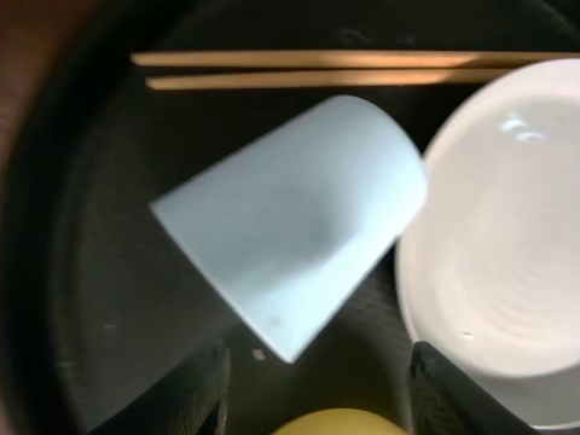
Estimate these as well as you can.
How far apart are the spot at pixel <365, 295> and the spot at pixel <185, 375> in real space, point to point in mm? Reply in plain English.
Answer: Roughly 136 millimeters.
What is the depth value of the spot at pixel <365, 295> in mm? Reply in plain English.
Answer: The depth is 198 millimeters.
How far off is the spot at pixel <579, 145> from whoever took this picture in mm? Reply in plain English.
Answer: I'd say 202 millimeters.
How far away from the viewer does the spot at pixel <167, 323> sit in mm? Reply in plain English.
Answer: The spot at pixel <167, 323> sits about 188 millimeters away.
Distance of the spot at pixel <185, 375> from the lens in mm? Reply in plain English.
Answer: Maybe 75 millimeters.
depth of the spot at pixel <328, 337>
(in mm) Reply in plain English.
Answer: That's 197 millimeters.
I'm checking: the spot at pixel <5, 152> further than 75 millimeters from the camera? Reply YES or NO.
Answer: YES
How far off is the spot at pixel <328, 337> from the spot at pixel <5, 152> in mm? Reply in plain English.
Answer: Around 169 millimeters, point to point.
